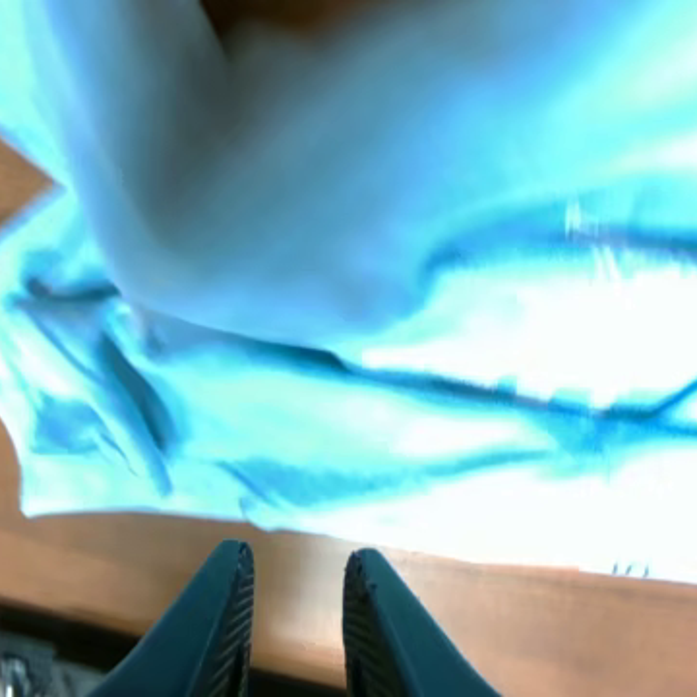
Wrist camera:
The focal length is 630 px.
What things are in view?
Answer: A crumpled blue cloth, a brown surface and two dark gripper fingers are in view.
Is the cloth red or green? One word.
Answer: Blue
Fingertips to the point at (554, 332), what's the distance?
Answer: I estimate 13.1 cm.
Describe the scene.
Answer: A crumpled light blue cloth lies on a brown, wood-like surface, with its right side washed out by bright light. Two dark gripper fingers reach in from the bottom edge.
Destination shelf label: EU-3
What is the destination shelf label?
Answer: The destination shelf label is EU-3.
